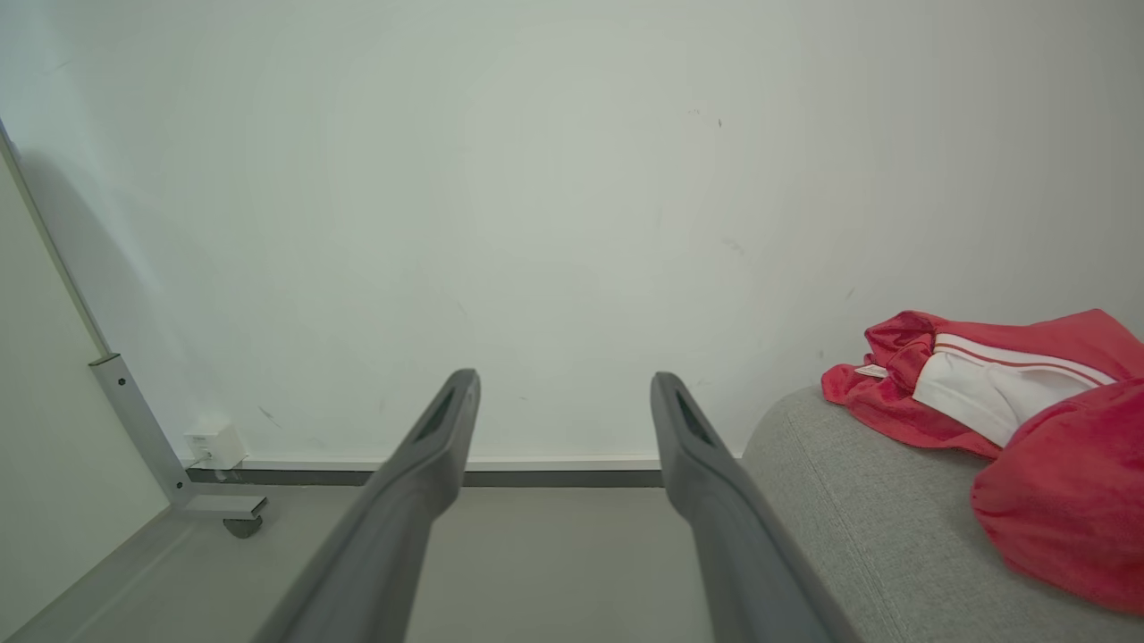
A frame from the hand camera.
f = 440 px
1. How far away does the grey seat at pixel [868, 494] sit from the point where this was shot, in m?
0.306m
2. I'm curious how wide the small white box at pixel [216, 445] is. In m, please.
0.098m
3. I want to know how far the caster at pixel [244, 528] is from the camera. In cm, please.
80.1cm
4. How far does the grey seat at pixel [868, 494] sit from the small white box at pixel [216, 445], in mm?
1095mm
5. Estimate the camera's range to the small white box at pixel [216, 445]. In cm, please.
87.0cm
